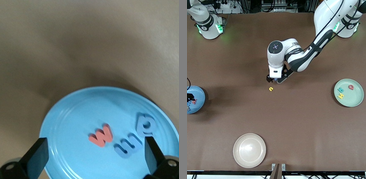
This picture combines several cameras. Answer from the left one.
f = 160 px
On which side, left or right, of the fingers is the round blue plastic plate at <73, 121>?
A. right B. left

B. left

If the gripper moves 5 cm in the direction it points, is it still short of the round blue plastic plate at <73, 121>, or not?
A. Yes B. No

A. Yes

